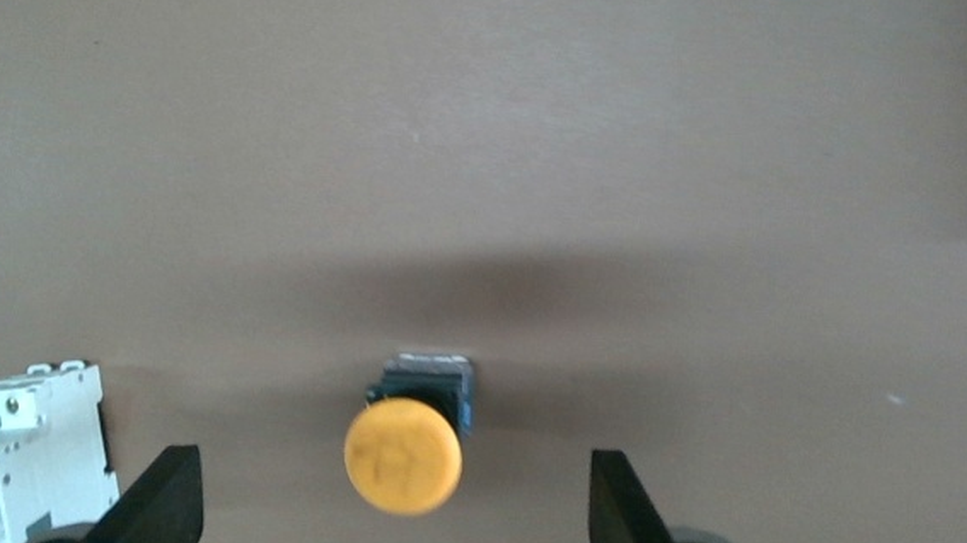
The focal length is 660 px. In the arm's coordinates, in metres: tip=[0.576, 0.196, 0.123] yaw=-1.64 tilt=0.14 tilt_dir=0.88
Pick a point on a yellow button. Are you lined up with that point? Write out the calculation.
Yellow button: at (401, 449)
Going straight down, the gripper lands at: (452, 353)
Error right in the image ≈ -0.010 m
Error up in the image ≈ -0.016 m
Image right, in the arm's axes = (cos(yaw), sin(yaw)) = (cos(-1.64), sin(-1.64)) = (-0.069, -0.998)
Image up, in the arm's axes = (-sin(yaw), cos(yaw)) = (0.998, -0.069)
Move = error right · image right + error up · image up = -0.010 · (-0.069, -0.998) + (-0.016) · (0.998, -0.069) = (-0.015, 0.011) m
Target = tip + move = (0.576, 0.196) + (-0.015, 0.011) = (0.561, 0.207) m
Length of the move = √((-0.015)² + 0.011²) = 0.019 m
Lined up (within 0.02 m)? 0.019 < 0.02, so yes
